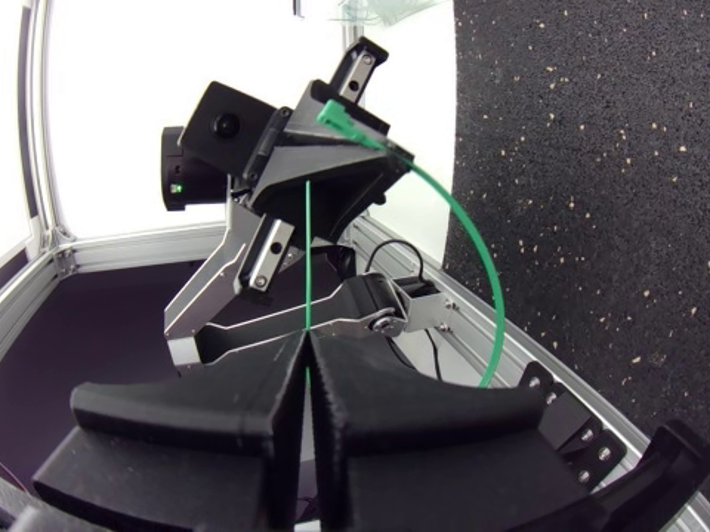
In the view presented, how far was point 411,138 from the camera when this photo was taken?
0.558 meters

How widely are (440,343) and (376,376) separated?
533mm

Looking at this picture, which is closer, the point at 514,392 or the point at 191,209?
the point at 514,392

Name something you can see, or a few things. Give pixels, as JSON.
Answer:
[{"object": "strap", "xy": [308, 256]}]

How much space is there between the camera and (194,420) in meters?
0.036

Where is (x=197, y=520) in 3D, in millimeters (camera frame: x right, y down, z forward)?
(-16, 29, 26)

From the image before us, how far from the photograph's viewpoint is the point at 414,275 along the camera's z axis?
542 mm

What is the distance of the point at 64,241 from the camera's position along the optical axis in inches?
22.49

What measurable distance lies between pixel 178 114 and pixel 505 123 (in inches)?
25.28

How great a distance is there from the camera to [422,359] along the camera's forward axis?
62.8 centimetres

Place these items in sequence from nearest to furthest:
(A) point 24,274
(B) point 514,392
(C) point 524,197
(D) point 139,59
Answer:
(B) point 514,392 < (C) point 524,197 < (A) point 24,274 < (D) point 139,59

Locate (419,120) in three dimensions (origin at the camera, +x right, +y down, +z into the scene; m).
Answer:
(0.114, -0.244, 0.526)

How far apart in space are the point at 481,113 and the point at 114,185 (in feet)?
2.452

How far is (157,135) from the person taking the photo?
23.89 inches

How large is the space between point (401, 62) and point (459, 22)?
19.4 centimetres

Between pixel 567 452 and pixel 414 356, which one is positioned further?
pixel 414 356

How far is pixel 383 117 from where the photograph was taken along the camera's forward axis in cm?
63.8

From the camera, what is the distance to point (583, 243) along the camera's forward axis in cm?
27.4
